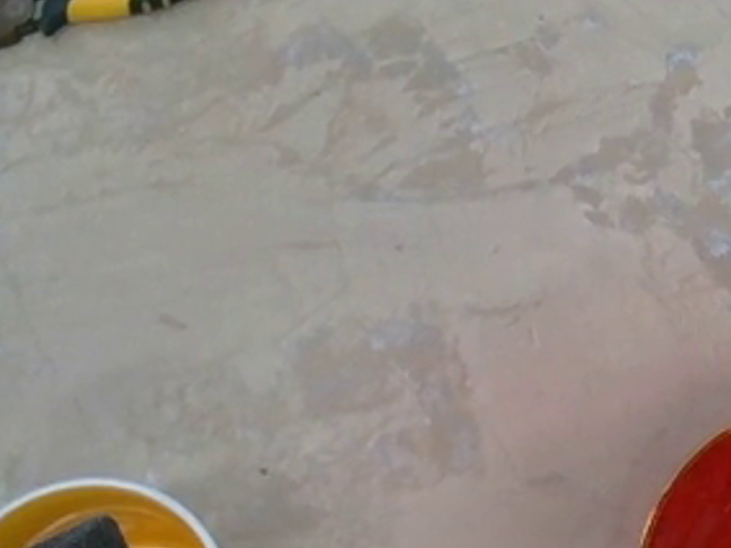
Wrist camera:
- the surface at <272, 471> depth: 47.4 centimeters.
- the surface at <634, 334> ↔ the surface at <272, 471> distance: 17.2 centimeters.
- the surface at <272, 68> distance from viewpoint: 54.3 centimeters.
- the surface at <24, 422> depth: 48.2 centimeters.
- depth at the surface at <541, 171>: 52.5 centimeters.
